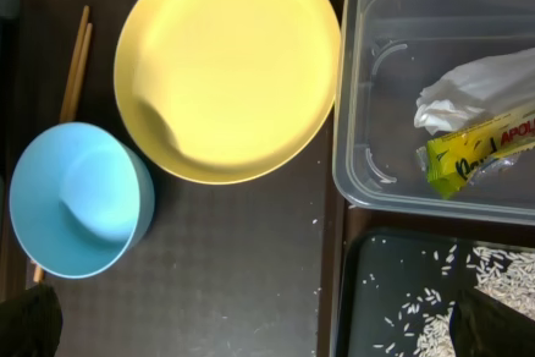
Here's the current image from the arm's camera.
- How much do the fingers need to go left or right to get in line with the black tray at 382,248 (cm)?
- right 10 centimetres
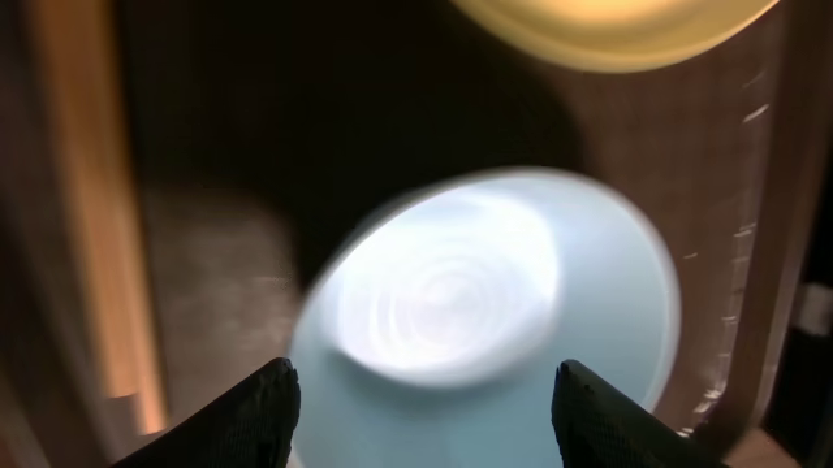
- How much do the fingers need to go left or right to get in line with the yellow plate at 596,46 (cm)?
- right 6 centimetres
